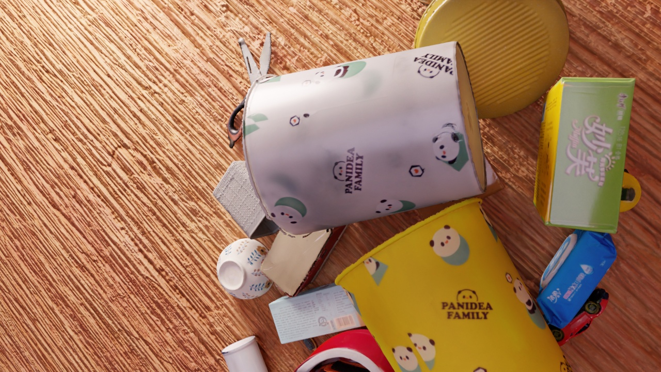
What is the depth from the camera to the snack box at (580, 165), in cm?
57.0
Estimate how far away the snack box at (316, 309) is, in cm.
81.4
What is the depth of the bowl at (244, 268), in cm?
86.9
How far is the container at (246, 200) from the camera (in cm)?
82.9
